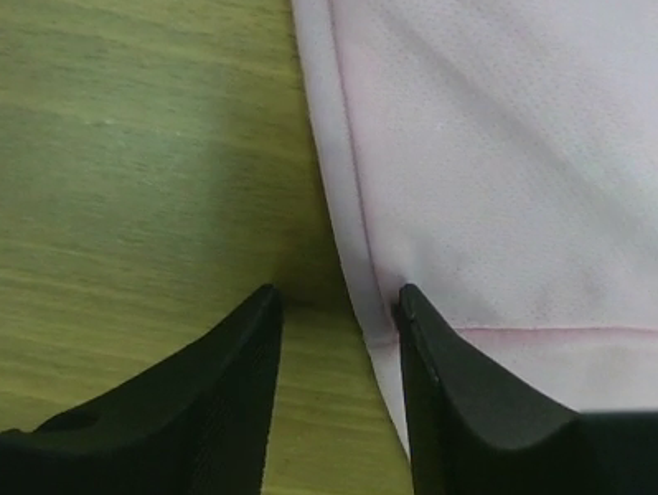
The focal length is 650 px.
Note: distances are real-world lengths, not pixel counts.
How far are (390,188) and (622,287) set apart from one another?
6.3 centimetres

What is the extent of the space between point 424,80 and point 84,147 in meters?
0.073

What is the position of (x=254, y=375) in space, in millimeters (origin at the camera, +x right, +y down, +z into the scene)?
(-13, 23, 117)

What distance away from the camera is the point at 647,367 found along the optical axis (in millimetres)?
162

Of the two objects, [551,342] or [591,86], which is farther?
[551,342]

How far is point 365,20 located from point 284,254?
55 mm

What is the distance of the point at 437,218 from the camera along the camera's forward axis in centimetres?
14.5

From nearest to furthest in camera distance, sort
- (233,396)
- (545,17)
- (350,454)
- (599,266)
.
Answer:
1. (233,396)
2. (545,17)
3. (599,266)
4. (350,454)

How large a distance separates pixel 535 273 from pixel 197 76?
0.089 m

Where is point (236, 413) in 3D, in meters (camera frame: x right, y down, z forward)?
(-0.014, 0.025, 0.101)

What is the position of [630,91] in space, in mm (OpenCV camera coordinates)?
(64, -33, 133)

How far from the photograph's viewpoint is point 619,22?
0.414ft

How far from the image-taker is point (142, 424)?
7.4 cm

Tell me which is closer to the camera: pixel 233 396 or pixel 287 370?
pixel 233 396

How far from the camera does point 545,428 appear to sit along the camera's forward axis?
0.230ft

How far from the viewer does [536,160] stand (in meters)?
0.139

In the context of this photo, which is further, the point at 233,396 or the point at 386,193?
the point at 386,193

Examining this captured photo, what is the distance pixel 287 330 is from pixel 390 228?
0.036 m

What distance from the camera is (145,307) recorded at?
0.156 m

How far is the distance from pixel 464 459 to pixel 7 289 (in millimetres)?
132

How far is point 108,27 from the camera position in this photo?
0.128 meters

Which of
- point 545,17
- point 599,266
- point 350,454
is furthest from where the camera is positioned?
point 350,454

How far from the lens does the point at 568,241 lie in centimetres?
14.8
